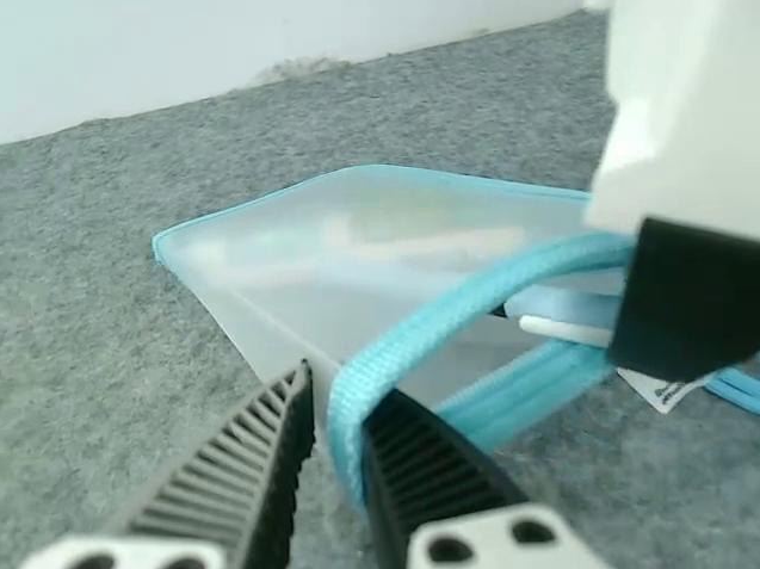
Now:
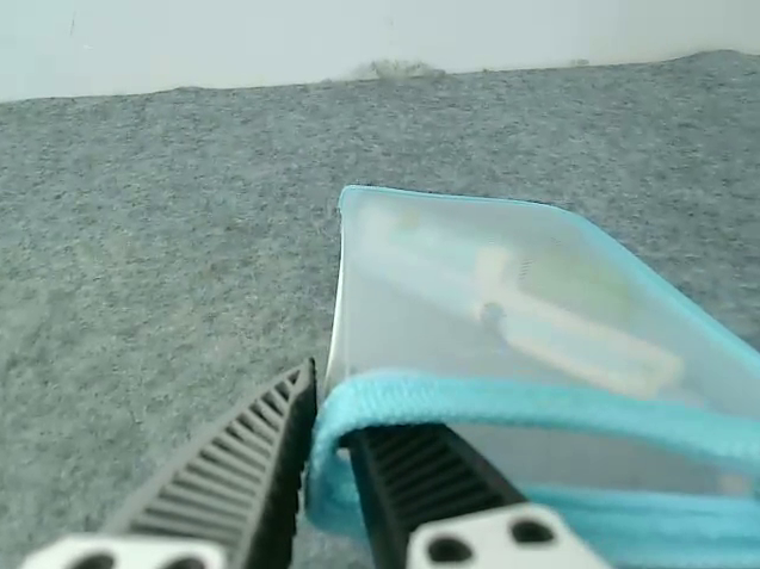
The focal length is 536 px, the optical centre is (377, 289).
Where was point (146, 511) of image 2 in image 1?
on the gripper
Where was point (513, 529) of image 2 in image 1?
on the gripper
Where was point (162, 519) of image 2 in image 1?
on the gripper
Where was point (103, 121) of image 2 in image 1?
[9, 170]
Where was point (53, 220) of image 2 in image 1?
out of view
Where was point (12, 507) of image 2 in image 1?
out of view
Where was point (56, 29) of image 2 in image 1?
out of view
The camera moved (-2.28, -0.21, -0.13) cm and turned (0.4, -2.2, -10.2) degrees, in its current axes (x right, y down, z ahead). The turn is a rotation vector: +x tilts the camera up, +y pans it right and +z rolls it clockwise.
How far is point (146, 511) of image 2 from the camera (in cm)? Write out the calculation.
Match in image 1: it moves with the camera, so can't triangulate
Estimated depth ≈ 7.8 cm
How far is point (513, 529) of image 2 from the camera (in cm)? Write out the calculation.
Match in image 1: it moves with the camera, so can't triangulate
Estimated depth ≈ 7.3 cm
